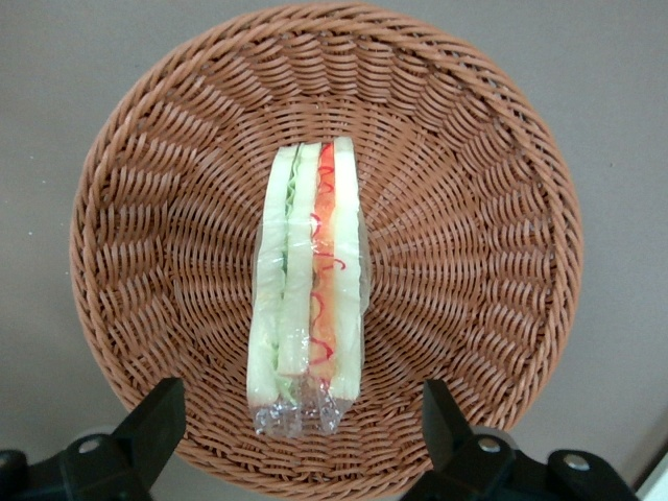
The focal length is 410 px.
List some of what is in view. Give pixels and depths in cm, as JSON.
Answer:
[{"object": "basket", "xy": [502, 251], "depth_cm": 26.0}, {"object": "sandwich", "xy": [307, 288], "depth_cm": 18.1}]

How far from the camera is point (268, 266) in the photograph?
0.189m

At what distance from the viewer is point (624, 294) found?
0.288 meters

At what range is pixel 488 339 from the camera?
0.266 meters

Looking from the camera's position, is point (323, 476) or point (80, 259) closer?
point (80, 259)

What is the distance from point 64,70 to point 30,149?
0.192 feet

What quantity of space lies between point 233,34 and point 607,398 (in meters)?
0.353

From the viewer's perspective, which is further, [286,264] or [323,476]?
[323,476]

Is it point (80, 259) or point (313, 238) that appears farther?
point (80, 259)

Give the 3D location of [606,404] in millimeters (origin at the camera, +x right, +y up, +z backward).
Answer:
(204, -112, -304)

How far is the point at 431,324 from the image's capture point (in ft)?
0.907

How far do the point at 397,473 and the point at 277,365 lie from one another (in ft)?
0.464

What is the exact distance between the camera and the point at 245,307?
0.918 ft

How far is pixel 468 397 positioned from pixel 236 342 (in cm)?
16.1

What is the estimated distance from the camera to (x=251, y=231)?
0.266 m

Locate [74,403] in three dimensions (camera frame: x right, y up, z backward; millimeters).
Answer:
(-202, -114, -310)

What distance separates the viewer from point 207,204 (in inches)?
10.48

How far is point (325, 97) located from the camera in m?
0.253
